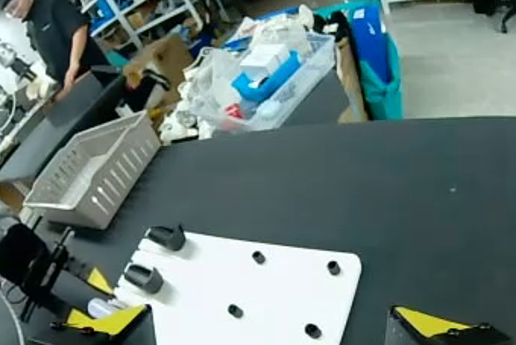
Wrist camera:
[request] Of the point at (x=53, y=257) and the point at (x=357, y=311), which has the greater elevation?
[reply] It's the point at (x=53, y=257).
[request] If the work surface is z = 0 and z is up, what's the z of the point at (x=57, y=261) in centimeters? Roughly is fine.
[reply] Its height is 10 cm.
